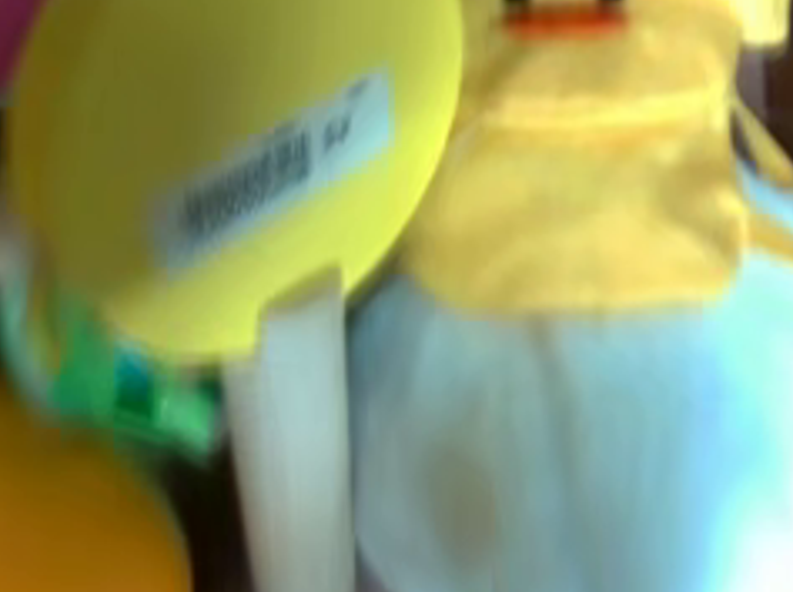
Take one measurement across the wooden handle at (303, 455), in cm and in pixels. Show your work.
True size ≈ 1.3 cm
Edges: (235, 458), (349, 453)
Size in pixels = √((349 - 235)² + (458 - 453)²) = 114 px
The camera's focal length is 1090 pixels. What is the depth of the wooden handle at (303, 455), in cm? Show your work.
Distance = focal length · true size / size in pixels = 1090 · 1.3 / 114 = 12.4 cm
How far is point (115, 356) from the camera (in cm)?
12.6
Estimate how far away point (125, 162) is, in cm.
9.6
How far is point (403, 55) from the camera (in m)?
0.101
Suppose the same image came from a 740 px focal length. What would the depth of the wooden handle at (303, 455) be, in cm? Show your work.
Distance = focal length · true size / size in pixels = 740 · 1.3 / 114 = 8.4 cm
